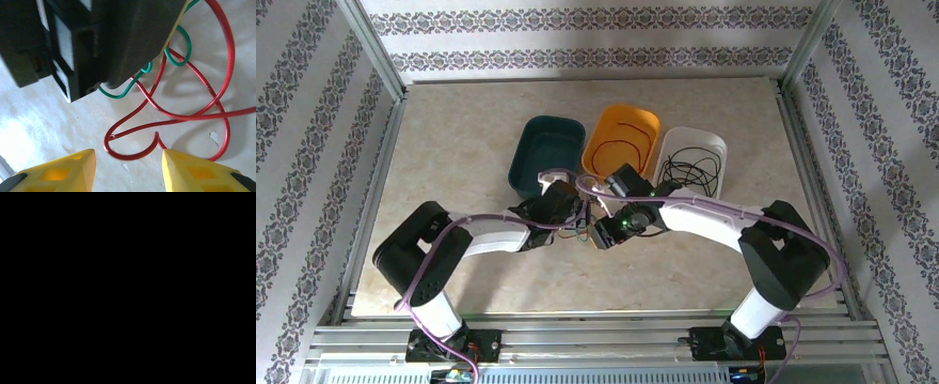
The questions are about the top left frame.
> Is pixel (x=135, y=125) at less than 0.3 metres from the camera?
yes
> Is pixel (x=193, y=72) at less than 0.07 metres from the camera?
no
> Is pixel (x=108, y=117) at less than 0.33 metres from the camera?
yes
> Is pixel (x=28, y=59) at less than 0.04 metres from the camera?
no
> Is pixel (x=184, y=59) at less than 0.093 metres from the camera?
no
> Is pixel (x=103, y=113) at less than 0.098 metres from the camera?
no
